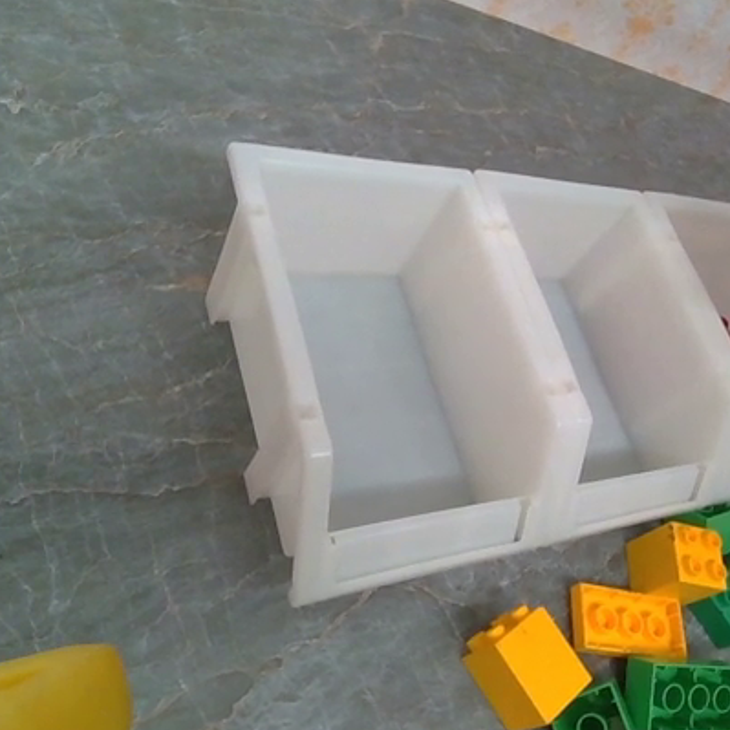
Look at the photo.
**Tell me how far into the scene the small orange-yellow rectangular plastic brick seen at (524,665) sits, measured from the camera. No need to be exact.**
About 30 cm.

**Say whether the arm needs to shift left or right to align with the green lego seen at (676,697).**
Right.

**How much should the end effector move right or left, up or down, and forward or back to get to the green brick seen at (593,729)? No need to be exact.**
5 cm right, then 19 cm down, then 16 cm forward.

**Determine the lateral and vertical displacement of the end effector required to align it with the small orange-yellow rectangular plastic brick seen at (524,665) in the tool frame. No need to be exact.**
2 cm right, then 15 cm down.

